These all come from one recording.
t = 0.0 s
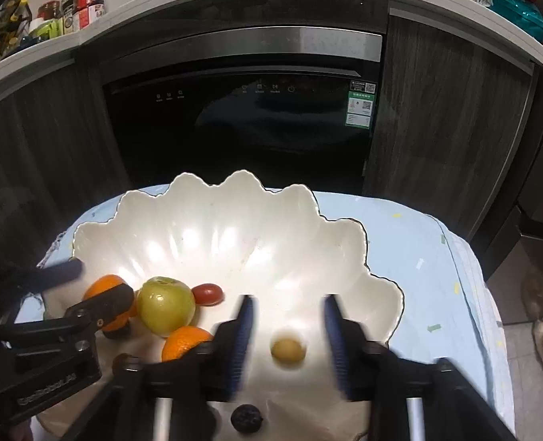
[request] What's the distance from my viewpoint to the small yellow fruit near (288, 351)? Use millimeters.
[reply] 152 millimeters.
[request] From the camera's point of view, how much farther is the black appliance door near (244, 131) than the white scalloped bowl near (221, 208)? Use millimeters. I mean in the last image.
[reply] 207 millimeters.
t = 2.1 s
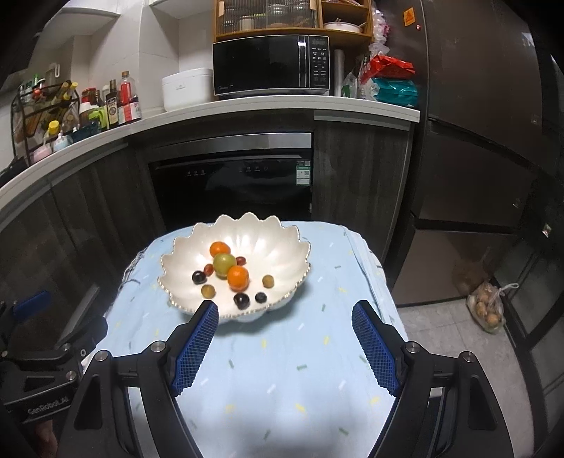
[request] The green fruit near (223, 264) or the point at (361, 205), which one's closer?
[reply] The green fruit near (223, 264).
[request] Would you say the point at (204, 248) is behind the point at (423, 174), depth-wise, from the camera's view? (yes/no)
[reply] No.
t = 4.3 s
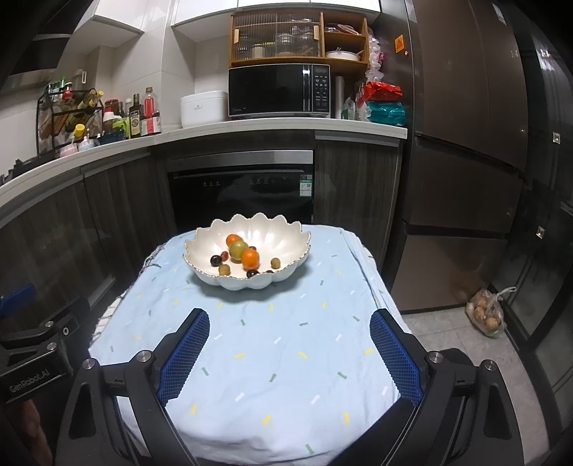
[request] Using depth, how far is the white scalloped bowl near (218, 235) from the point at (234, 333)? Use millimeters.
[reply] 290 millimeters.
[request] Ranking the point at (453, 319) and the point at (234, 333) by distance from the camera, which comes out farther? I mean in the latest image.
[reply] The point at (453, 319).
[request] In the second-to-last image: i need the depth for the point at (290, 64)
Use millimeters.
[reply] 578 millimeters.
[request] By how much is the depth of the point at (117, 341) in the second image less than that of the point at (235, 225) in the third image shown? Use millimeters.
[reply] 301 millimeters.
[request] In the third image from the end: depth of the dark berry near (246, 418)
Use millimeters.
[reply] 117 millimeters.
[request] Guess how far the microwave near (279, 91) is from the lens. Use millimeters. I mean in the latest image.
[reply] 748 millimeters.
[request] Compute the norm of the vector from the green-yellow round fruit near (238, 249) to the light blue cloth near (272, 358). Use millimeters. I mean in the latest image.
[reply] 261 millimeters.
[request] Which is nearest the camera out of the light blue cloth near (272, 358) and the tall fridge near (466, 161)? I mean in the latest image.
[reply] The light blue cloth.
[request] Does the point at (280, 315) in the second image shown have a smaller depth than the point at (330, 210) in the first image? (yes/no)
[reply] No.
